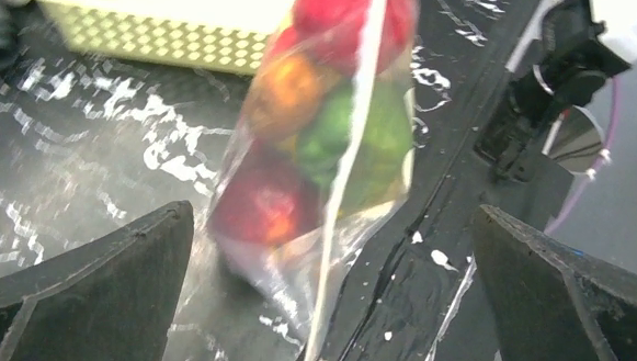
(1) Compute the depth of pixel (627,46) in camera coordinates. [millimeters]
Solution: Roughly 396 mm.
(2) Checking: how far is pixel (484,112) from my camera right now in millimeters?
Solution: Roughly 537 mm.
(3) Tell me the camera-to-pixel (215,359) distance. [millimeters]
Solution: Roughly 388 mm.
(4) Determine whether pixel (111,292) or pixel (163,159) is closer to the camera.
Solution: Pixel (111,292).
